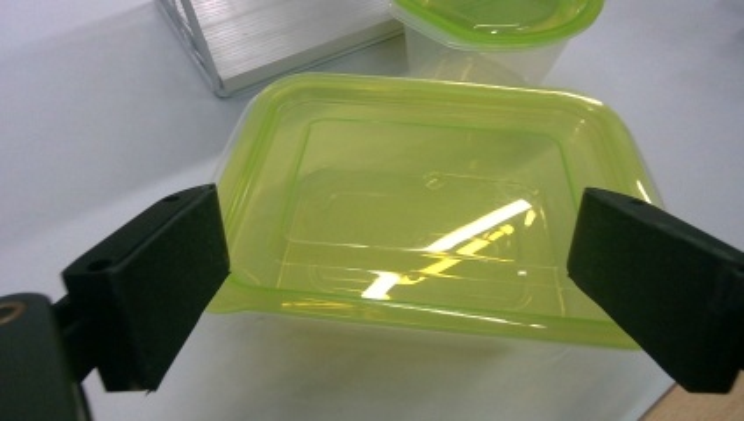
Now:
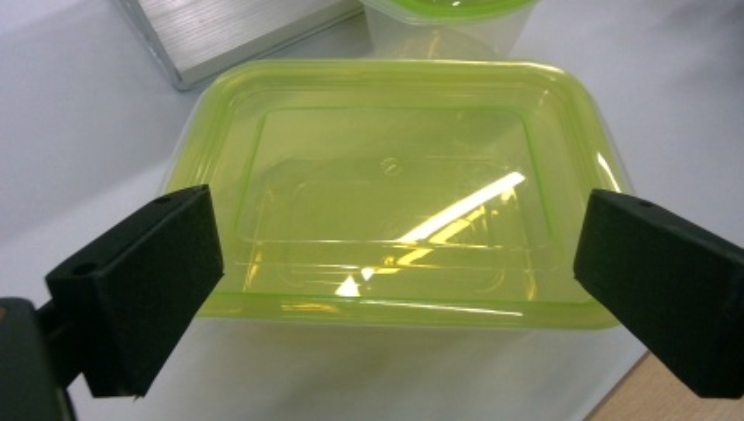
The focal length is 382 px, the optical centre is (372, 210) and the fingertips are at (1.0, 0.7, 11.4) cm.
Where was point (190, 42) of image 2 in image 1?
[233, 53]
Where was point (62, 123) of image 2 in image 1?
[105, 122]
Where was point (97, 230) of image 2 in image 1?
[112, 227]
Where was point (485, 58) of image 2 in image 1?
[521, 85]
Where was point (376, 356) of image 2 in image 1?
[399, 363]
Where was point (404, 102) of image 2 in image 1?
[443, 120]
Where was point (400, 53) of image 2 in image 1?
[433, 76]
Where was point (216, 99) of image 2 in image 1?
[265, 105]
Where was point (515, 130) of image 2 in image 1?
[550, 155]
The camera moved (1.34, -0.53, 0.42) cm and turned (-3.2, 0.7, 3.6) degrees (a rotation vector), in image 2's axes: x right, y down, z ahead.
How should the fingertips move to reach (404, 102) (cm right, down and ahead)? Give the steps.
Match in image 1: (443, 120)
Lens distortion: small
Corrected for the turn = (443, 120) rotated by (3.2, -0.7, -3.6) degrees = (433, 93)
Parallax in x = 433 − 404 = 29 px
Pixels from centre = 433 − 372 = 61 px
Depth = (focal length × move right − pixels from centre × move ahead) ÷ parallax = (382 × 1.34 − 61 × 0.42) ÷ 29 = (511.88 − 25.62) ÷ 29 = 486.26 ÷ 29 = 16.8 cm
Right of the camera = (x − centre x) × depth ÷ focal length = (404 − 372) × 16.8 ÷ 382 = 1.4 cm
Down from the camera = (y − centre y) × depth ÷ focal length = (102 − 210) × 16.8 ÷ 382 = -4.7 cm
From the fingertips = (right, down, depth) − fingertips = (1.4, -4.7, 16.8) − (1.0, 0.7, 11.4) = (0.4, -5.4, 5.4) cm
Between the fingers? no
